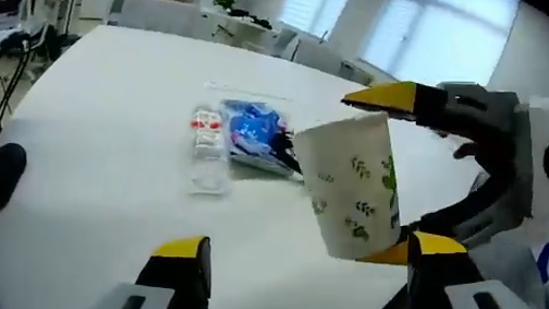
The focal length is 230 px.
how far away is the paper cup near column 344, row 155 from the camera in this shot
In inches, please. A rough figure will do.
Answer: Estimated at 5 in.
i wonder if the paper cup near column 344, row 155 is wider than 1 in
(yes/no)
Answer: Yes.
